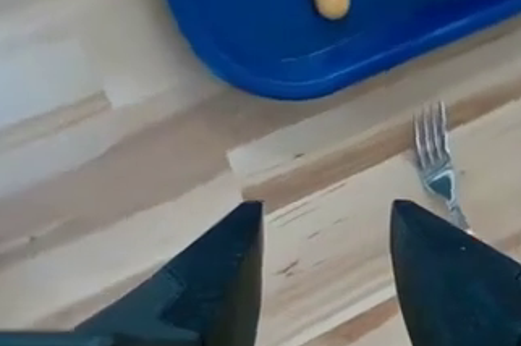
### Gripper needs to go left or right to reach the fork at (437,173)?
right

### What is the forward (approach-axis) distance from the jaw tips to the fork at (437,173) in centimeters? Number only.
21.8

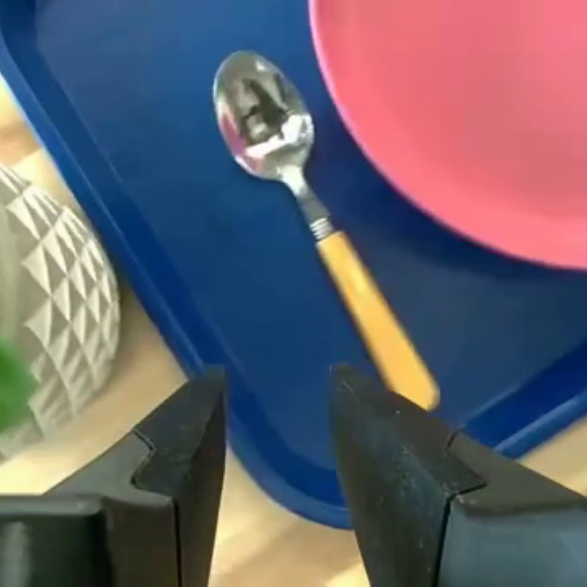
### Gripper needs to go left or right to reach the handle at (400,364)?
right

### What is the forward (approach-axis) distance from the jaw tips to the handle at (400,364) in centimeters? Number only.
13.5

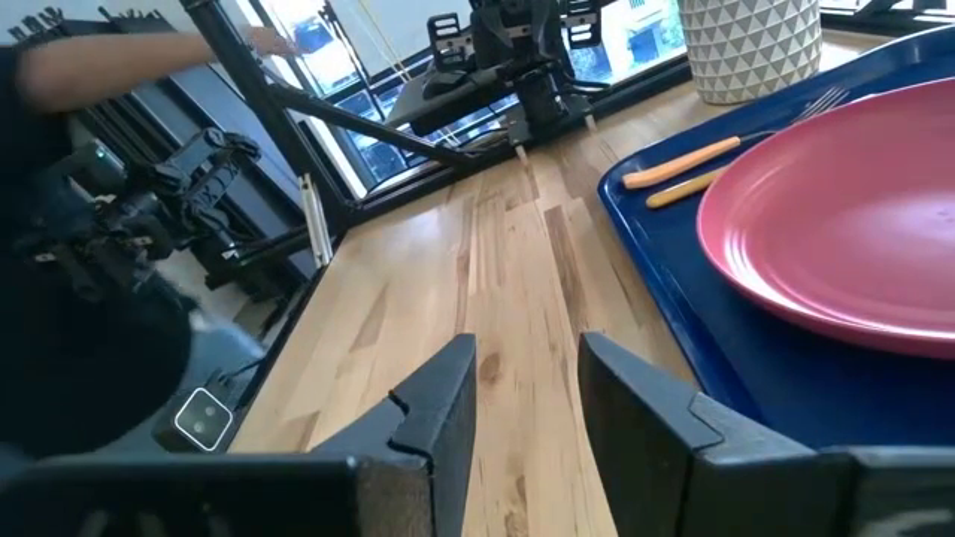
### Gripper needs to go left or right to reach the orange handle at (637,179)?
right

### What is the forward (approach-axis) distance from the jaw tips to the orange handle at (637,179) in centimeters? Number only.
37.3

